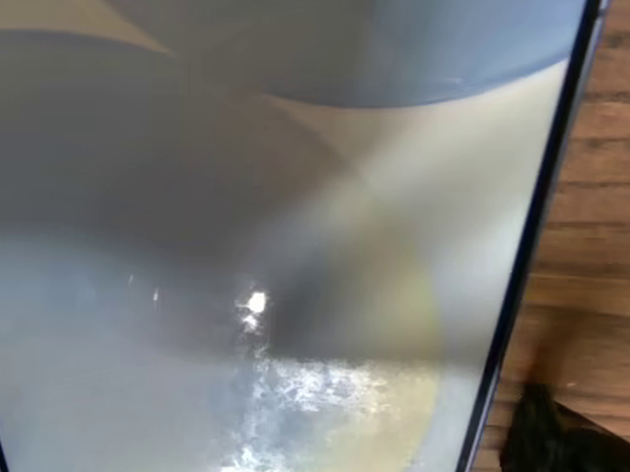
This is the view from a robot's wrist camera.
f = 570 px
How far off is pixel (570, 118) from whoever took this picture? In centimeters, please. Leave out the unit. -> 6.6
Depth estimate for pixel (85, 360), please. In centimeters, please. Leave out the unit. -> 7.7
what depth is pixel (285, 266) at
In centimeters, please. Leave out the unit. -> 7.1
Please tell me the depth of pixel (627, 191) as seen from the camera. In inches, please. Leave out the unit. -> 3.1
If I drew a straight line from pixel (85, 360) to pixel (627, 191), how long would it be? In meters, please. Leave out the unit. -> 0.078
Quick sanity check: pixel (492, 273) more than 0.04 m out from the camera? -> yes
